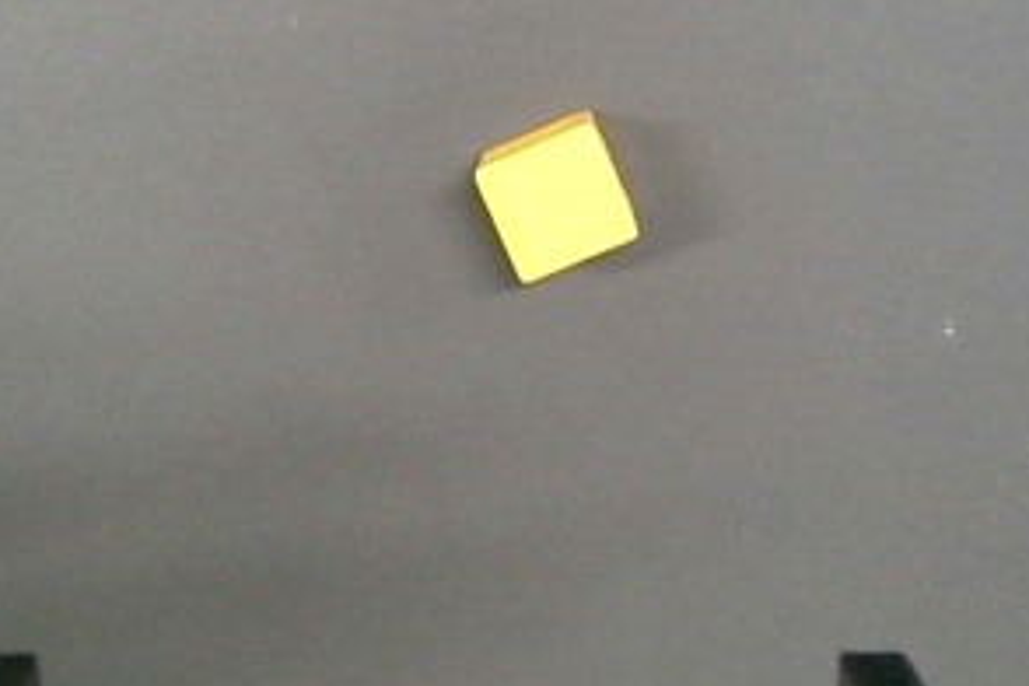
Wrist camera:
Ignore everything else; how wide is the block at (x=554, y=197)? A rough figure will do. 6 centimetres
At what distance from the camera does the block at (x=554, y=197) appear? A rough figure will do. 53 centimetres
